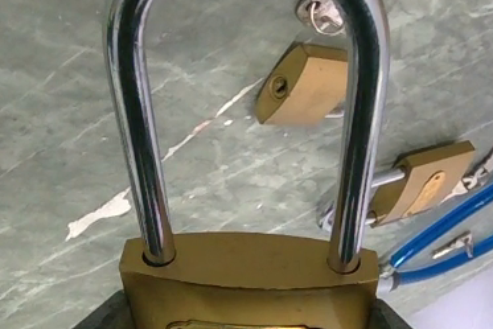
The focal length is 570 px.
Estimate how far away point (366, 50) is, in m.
0.088
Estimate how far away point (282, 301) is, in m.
0.123
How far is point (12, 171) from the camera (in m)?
0.207
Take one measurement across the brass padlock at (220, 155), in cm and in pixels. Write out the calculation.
Physical size: about 4.6 cm
Edges: (126, 155), (373, 155)
Size in the image = 373 - 126 = 247 px
